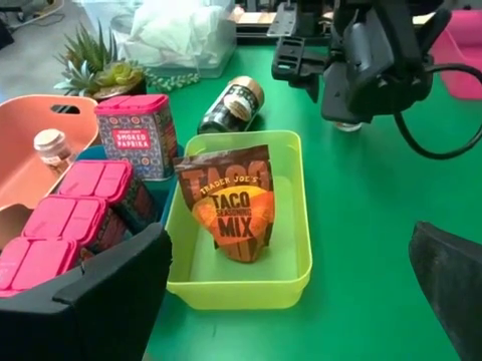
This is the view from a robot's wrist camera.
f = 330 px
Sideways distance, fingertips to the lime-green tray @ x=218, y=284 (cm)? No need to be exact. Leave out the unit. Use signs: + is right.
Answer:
-4
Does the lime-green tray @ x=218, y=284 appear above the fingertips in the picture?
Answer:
No.
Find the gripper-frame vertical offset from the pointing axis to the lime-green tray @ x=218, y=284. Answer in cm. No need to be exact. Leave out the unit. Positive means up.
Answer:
-10
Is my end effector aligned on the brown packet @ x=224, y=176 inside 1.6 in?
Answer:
No.
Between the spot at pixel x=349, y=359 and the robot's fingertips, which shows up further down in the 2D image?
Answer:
The spot at pixel x=349, y=359.
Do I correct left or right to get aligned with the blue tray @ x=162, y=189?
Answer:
left
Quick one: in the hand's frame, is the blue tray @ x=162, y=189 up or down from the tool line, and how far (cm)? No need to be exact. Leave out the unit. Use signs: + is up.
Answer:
-7
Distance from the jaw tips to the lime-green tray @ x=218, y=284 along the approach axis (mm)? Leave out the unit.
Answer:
112
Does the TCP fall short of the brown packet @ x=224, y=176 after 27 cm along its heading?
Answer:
No.
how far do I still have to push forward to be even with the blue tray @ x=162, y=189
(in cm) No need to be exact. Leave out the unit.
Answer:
23
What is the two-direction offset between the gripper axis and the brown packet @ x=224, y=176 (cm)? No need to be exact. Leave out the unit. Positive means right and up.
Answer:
(-4, -3)
